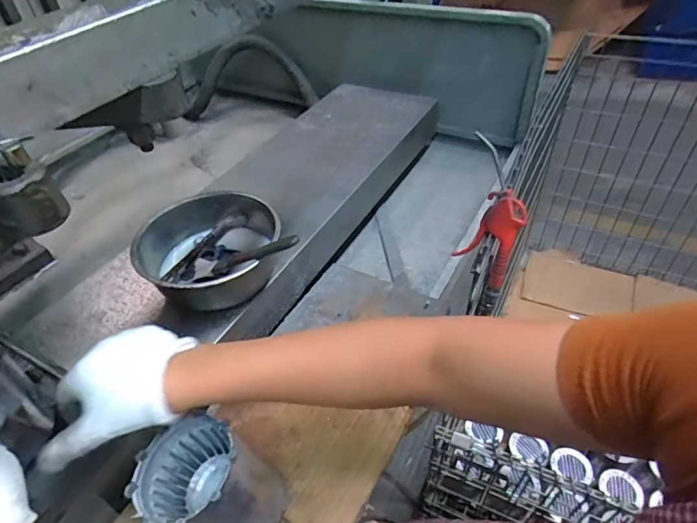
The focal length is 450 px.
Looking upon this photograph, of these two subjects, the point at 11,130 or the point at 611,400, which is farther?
the point at 611,400

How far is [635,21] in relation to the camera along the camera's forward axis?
2.069m

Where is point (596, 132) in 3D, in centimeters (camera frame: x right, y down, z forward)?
(66.5, -34.7, 120.3)

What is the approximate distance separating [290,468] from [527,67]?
822mm

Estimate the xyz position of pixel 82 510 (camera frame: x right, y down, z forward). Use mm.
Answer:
(-267, 250, 451)

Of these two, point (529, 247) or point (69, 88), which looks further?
point (529, 247)

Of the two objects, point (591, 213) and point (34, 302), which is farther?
point (591, 213)

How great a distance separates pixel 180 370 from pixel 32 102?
0.216 meters

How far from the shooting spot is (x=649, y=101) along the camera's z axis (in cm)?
118.9

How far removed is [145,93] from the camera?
11.37 inches

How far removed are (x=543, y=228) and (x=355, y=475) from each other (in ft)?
4.176

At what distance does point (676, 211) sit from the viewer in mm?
1287

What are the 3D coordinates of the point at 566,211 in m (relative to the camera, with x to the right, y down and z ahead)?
(0.708, -0.161, 1.461)

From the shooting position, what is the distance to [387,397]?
36.8 cm

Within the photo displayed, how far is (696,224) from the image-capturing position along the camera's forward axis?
1.287 m

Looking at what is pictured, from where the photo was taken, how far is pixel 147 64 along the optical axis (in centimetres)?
28.3

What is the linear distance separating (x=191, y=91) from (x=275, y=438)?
1.149m

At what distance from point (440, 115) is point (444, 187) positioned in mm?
185

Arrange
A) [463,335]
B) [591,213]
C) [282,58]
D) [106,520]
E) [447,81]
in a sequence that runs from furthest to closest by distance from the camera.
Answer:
[591,213] > [282,58] > [447,81] > [106,520] > [463,335]

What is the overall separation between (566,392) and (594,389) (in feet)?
0.054

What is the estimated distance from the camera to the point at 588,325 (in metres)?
0.287

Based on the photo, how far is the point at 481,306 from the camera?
63.3 centimetres

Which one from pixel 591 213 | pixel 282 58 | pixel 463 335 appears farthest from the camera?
pixel 591 213
